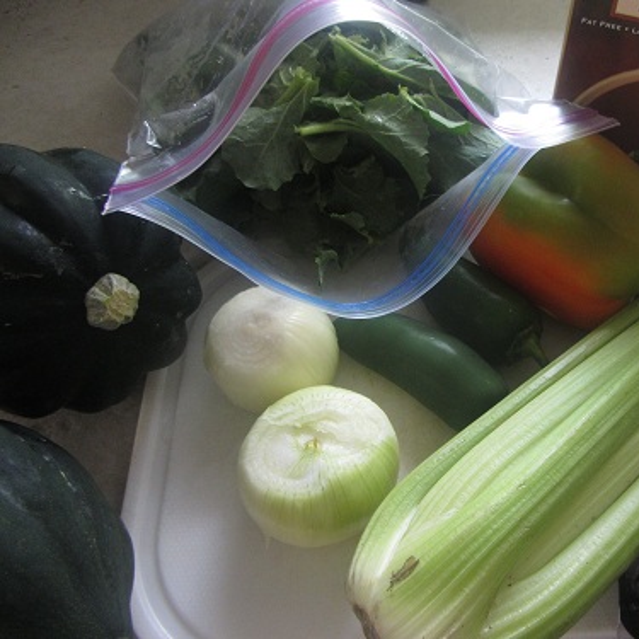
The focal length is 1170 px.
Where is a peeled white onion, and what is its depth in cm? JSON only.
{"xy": [317, 466], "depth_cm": 48.1}
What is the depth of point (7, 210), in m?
0.491
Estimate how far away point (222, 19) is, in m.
0.581
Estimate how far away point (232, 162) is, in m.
0.538
